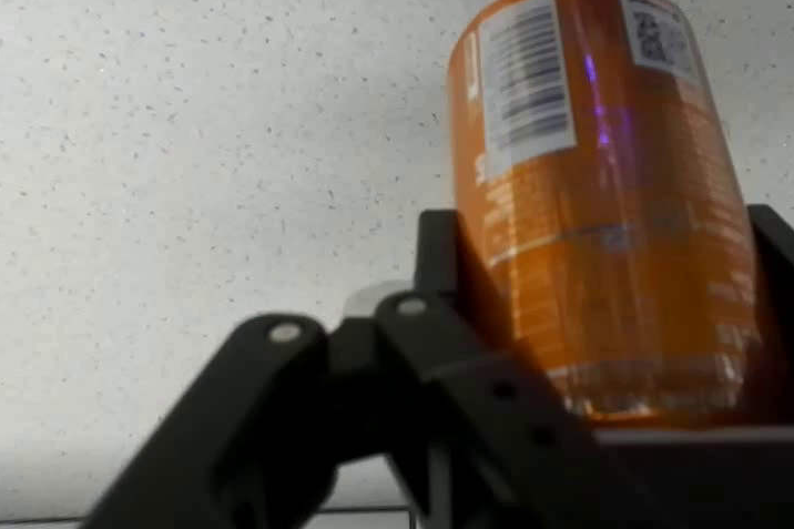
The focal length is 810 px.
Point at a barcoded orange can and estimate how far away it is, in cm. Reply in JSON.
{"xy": [614, 286], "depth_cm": 12.5}
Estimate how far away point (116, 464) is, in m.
0.53
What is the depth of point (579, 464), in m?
0.08
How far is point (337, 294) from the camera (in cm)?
46.2
